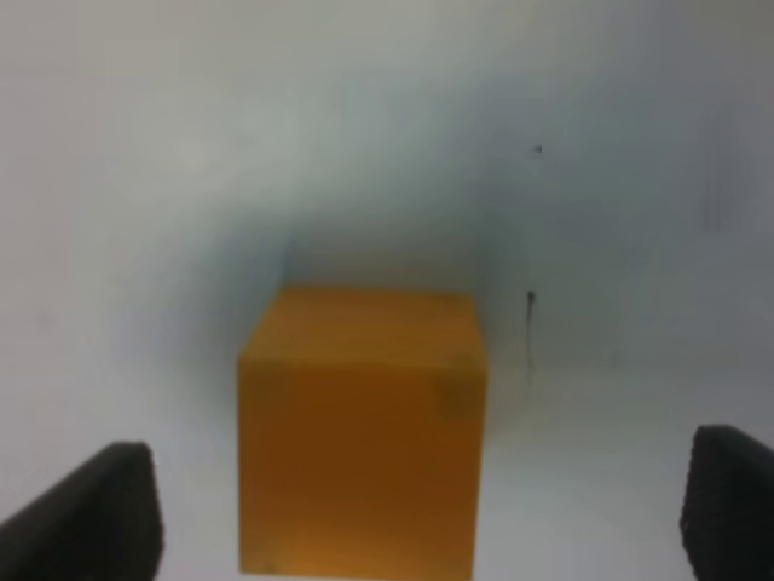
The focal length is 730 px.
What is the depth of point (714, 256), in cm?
14.8
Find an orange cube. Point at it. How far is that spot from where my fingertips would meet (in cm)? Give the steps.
Where the fingertips would meet: pixel (404, 475), depth ≈ 12.0 cm
Orange cube: pixel (364, 381), depth ≈ 11.2 cm
Ahead = object depth - fingertip depth = 11.2 - 12.0 = -0.8 cm
Right of the fingertips ≈ -0.6 cm
Down from the fingertips ≈ -1.6 cm
Total distance = √(ahead² + right² + down²) = √((-0.8)² + (-0.6)² + (-1.6)²) = 1.9 cm
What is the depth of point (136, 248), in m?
0.149
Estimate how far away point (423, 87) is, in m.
0.141
